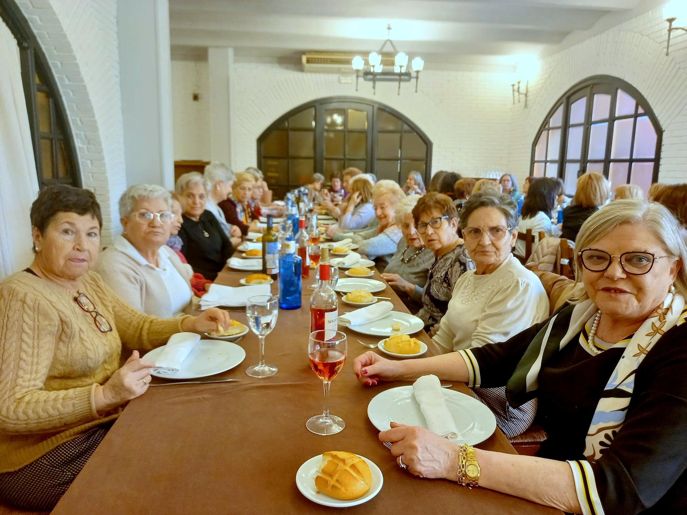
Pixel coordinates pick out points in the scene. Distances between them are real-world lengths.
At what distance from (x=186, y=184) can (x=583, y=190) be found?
3.50 metres

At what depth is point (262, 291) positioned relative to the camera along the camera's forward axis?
2.28m

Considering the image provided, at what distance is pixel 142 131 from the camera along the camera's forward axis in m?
4.73

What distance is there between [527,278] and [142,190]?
180cm

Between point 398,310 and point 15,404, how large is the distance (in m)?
1.40

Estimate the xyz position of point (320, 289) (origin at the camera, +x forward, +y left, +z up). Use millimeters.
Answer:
(1686, 83, -115)

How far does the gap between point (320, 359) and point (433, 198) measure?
1627 mm

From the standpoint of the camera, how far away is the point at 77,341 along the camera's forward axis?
1.48 metres

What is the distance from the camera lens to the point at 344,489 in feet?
2.81

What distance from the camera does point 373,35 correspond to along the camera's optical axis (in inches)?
284

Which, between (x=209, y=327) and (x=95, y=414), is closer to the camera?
(x=95, y=414)

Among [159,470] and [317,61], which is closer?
[159,470]

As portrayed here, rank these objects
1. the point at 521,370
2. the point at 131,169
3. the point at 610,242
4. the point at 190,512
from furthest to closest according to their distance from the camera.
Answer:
the point at 131,169 > the point at 521,370 > the point at 610,242 > the point at 190,512

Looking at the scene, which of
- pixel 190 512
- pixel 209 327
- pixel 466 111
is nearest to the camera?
pixel 190 512

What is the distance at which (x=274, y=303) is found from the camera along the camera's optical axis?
1418mm

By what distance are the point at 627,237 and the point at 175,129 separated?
891 centimetres

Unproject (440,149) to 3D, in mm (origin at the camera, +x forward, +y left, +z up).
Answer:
(9328, -1928, 2148)

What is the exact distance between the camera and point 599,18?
634cm

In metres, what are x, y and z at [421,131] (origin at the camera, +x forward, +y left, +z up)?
(9.23, -1.53, 2.49)

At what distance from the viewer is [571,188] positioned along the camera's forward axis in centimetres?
744

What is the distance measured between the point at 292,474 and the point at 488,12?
6.79 metres

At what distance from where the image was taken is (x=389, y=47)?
25.6 feet

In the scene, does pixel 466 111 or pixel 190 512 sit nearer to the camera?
pixel 190 512
